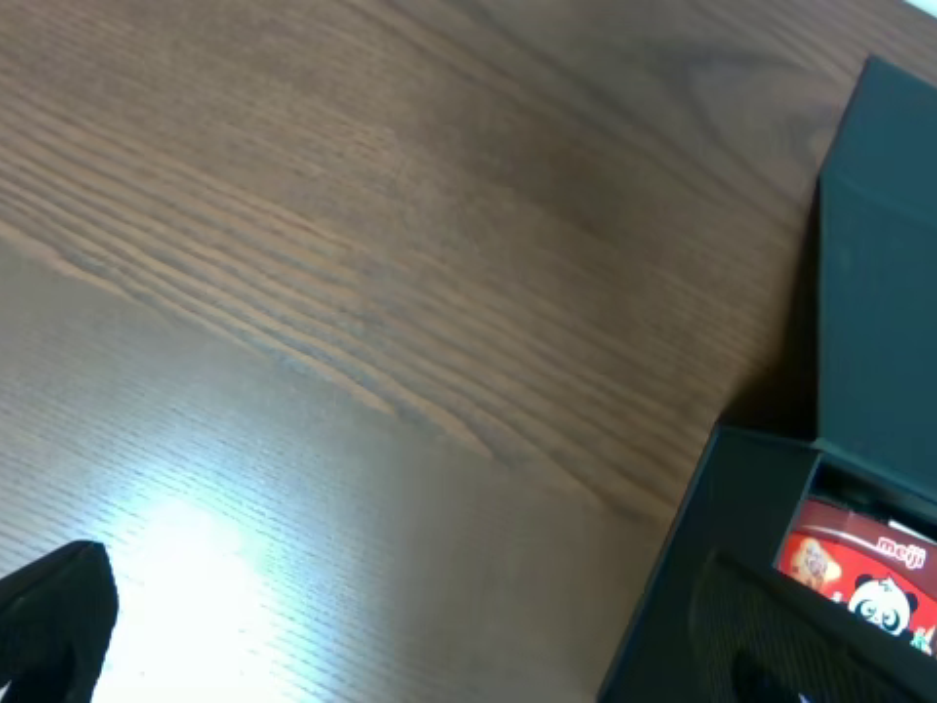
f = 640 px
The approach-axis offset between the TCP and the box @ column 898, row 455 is 17.9 centimetres.
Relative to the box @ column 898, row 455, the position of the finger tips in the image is lower.
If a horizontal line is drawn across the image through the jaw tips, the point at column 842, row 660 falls below it.
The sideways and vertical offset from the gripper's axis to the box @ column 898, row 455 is 24.1 centimetres right and 10.5 centimetres down.
